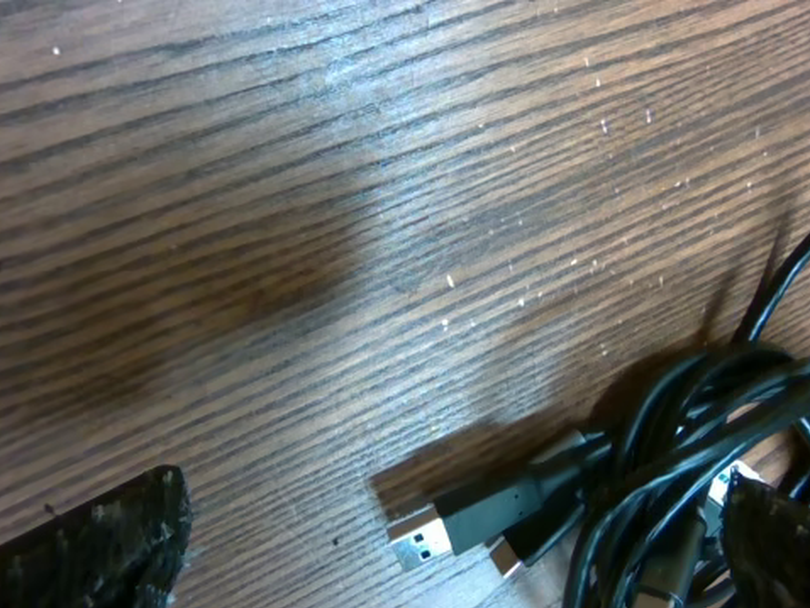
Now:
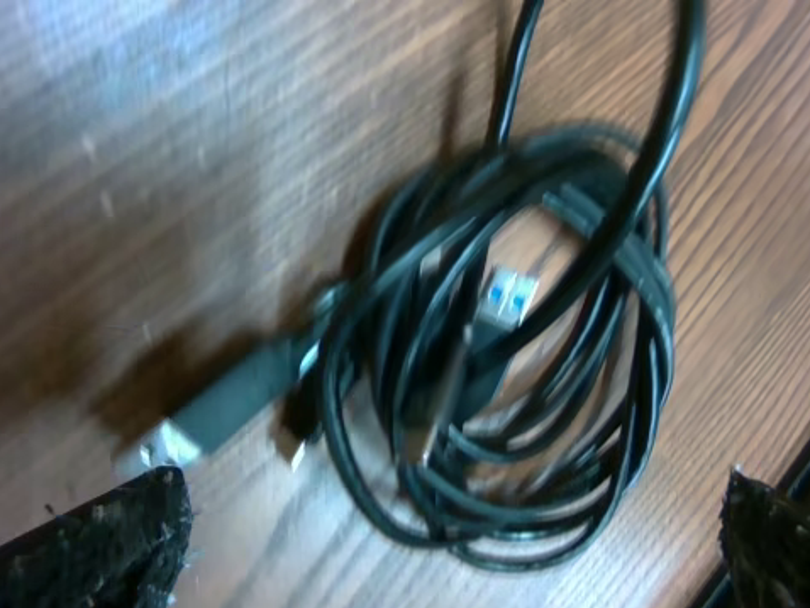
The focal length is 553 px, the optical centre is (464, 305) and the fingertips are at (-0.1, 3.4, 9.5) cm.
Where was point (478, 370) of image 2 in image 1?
[703, 551]
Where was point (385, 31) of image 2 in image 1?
[686, 230]
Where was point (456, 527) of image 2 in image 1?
out of view
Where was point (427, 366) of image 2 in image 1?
[665, 538]
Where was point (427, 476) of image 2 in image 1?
out of view
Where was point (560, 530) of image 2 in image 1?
out of view
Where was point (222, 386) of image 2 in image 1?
[488, 503]
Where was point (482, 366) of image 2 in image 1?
[708, 549]
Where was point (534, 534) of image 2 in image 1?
out of view
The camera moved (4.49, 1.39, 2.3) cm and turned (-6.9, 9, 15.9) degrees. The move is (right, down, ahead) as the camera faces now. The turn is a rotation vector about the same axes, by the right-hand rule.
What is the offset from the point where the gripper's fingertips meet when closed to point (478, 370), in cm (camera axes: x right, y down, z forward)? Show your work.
In image 1: (703, 551)
Lens distortion: small
Without the rotation = (703, 551) rotated by (6.9, -9, -15.9) degrees = (643, 409)
Shift in x = 643 - 478 = 165 px
Pixels from centre = 643 - 464 = 179 px
Depth = (focal length × move right - pixels from centre × move ahead) / shift = (553 × 4.49 - 179 × 2.3) / 165 = (2482.97 - 411.7) / 165 = 2071.27 / 165 = 12.6 cm
Right of the camera = (x - centre x) × depth / focal length = (478 - 464) × 12.6 / 553 = 0.3 cm
Down from the camera = (y - centre y) × depth / focal length = (370 - 305) × 12.6 / 553 = 1.5 cm
From the fingertips = (right, down, depth) - fingertips = (0.3, 1.5, 12.6) - (-0.1, 3.4, 9.5) = (0.4, -1.9, 3.1) cm
Between the fingers? no
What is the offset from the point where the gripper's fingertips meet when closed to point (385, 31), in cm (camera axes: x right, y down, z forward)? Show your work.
In image 1: (686, 230)
Lens distortion: small
Without the rotation = (686, 230) rotated by (6.9, -9, -15.9) degrees = (559, 121)
Shift in x = 559 - 385 = 174 px
Pixels from centre = 559 - 464 = 95 px
Depth = (focal length × move right - pixels from centre × move ahead) / shift = (553 × 4.49 - 95 × 2.3) / 174 = (2482.97 - 218.5) / 174 = 2264.47 / 174 = 13.0 cm
Right of the camera = (x - centre x) × depth / focal length = (385 - 464) × 13.0 / 553 = -1.9 cm
Down from the camera = (y - centre y) × depth / focal length = (31 - 305) × 13.0 / 553 = -6.4 cm
From the fingertips = (right, down, depth) - fingertips = (-1.9, -6.4, 13.0) - (-0.1, 3.4, 9.5) = (-1.8, -9.8, 3.5) cm
Between the fingers? no
